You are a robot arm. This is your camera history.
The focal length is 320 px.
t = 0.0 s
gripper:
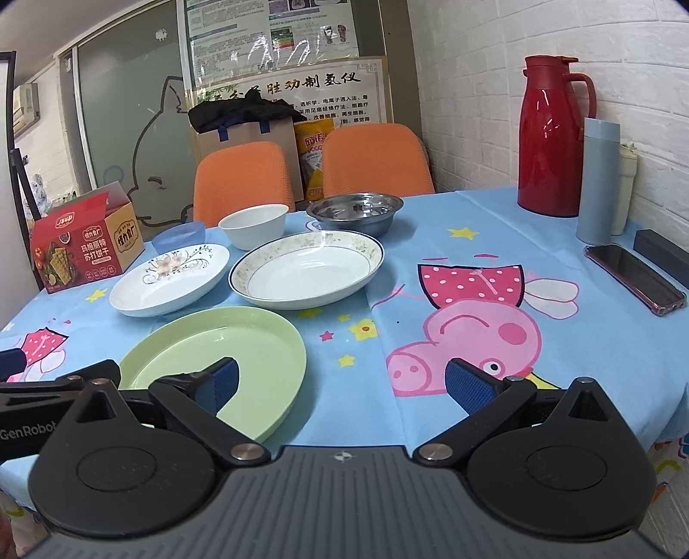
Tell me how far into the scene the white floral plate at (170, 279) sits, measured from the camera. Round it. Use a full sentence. The camera is separated from the white floral plate at (170, 279) by 43 centimetres.
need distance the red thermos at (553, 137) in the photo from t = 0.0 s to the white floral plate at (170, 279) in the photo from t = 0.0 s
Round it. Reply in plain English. Straight-line distance, the red thermos at (553, 137) in the photo from t = 0.0 s to the white floral plate at (170, 279) in the photo from t = 0.0 s: 67 centimetres.
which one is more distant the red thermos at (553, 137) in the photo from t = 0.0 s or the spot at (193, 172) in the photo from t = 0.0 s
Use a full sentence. In terms of distance to the camera, between the red thermos at (553, 137) in the photo from t = 0.0 s and the spot at (193, 172) in the photo from t = 0.0 s the larger belongs to the spot at (193, 172) in the photo from t = 0.0 s.
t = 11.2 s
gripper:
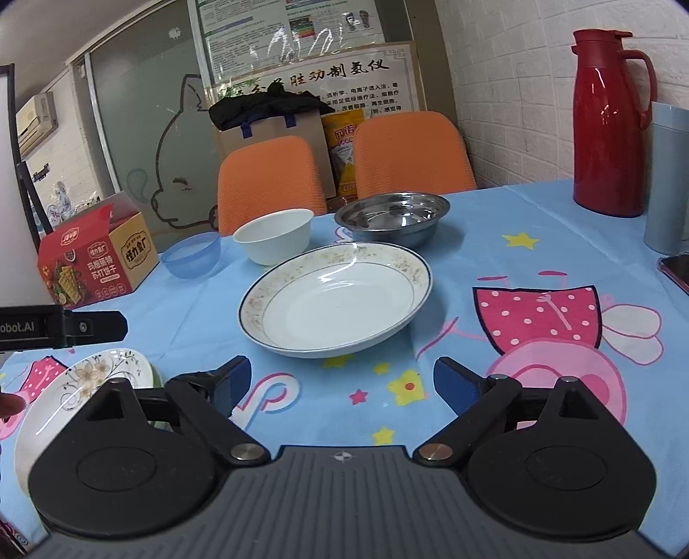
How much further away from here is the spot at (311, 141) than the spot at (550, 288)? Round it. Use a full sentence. Relative to the spot at (550, 288), the spot at (311, 141) is further back by 92 centimetres.
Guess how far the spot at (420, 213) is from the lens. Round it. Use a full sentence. The spot at (420, 213) sits 41 centimetres from the camera.
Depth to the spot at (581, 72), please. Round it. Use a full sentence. In camera coordinates, the spot at (581, 72) has a depth of 32 centimetres.
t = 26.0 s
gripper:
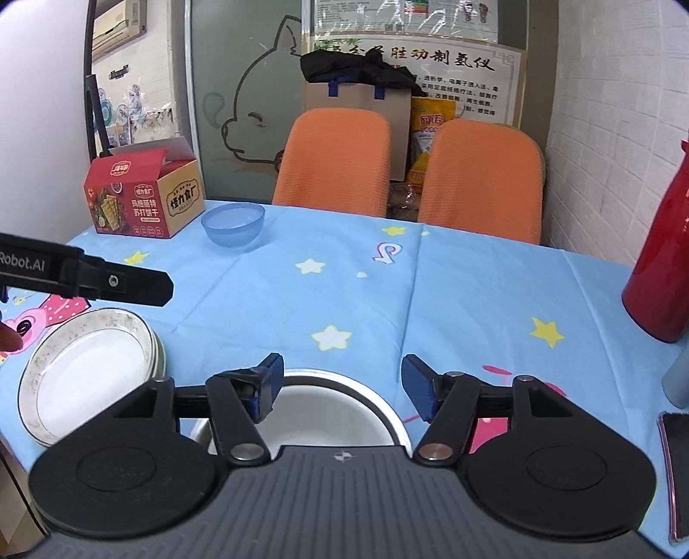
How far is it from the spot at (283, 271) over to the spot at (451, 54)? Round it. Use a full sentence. A straight line from the spot at (283, 271) to the spot at (451, 54) would be 121 centimetres long.
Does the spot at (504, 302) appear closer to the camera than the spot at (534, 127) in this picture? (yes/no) yes
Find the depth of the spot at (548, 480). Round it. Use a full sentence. The distance between the camera and the spot at (548, 480) comes out to 4 centimetres.
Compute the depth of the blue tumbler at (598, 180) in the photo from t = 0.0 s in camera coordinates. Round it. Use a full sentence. The estimated depth of the blue tumbler at (598, 180) in the photo from t = 0.0 s from the camera is 33 centimetres.
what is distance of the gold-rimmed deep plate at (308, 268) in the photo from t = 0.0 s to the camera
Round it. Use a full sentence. Seen from the camera, the gold-rimmed deep plate at (308, 268) in the photo from t = 0.0 s lies at a depth of 41 centimetres.
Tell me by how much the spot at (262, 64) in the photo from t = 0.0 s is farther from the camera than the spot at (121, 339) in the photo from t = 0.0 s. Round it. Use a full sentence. The distance from the camera to the spot at (262, 64) in the photo from t = 0.0 s minus the distance to the spot at (121, 339) in the photo from t = 0.0 s comes out to 91 centimetres.
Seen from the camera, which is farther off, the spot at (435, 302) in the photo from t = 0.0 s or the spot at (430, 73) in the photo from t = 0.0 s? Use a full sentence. Given the spot at (435, 302) in the photo from t = 0.0 s and the spot at (430, 73) in the photo from t = 0.0 s, the farther one from the lens is the spot at (430, 73) in the photo from t = 0.0 s.
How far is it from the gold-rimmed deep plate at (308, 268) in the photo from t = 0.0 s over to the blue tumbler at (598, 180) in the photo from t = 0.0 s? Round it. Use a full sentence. In the real scene, the gold-rimmed deep plate at (308, 268) in the photo from t = 0.0 s and the blue tumbler at (598, 180) in the photo from t = 0.0 s are separated by 43 centimetres, point to point.
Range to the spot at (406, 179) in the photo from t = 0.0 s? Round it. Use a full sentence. From where the picture was taken, the spot at (406, 179) in the photo from t = 0.0 s is about 105 centimetres away.
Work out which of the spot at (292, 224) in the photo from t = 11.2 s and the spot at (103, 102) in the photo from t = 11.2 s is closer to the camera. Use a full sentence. Of the spot at (292, 224) in the photo from t = 11.2 s and the spot at (103, 102) in the photo from t = 11.2 s, nearest the camera position is the spot at (292, 224) in the photo from t = 11.2 s.
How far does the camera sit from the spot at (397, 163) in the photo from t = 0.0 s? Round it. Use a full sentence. The spot at (397, 163) in the photo from t = 0.0 s appears at a camera distance of 104 centimetres.
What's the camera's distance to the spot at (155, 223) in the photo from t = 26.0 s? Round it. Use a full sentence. The distance between the lens and the spot at (155, 223) in the photo from t = 26.0 s is 49 centimetres.
